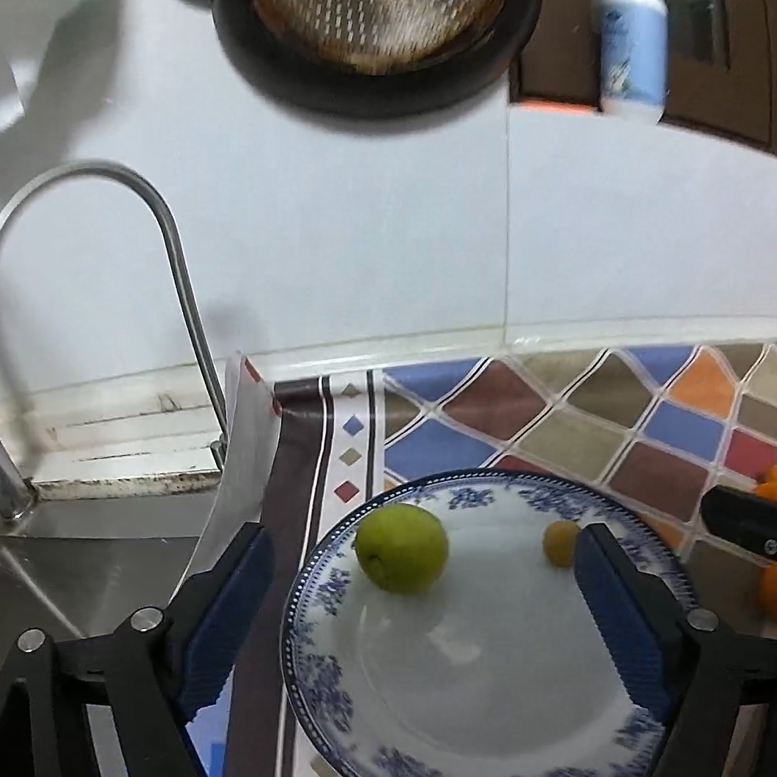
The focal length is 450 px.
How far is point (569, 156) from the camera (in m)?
0.30
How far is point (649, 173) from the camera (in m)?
0.31
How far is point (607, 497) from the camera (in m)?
0.27
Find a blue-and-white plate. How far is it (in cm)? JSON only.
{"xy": [475, 699], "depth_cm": 18.0}
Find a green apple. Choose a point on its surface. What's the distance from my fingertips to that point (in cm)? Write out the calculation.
Where the fingertips would meet: pixel (423, 526), depth ≈ 13.1 cm
Green apple: pixel (402, 544), depth ≈ 21.5 cm
Ahead = object depth − fingertip depth = 21.5 − 13.1 = 8.4 cm
Right of the fingertips ≈ -1.0 cm
Down from the fingertips ≈ 3.2 cm
Total distance = √(ahead² + right² + down²) = √(8.4² + (-1.0)² + 3.2²) = 9.0 cm
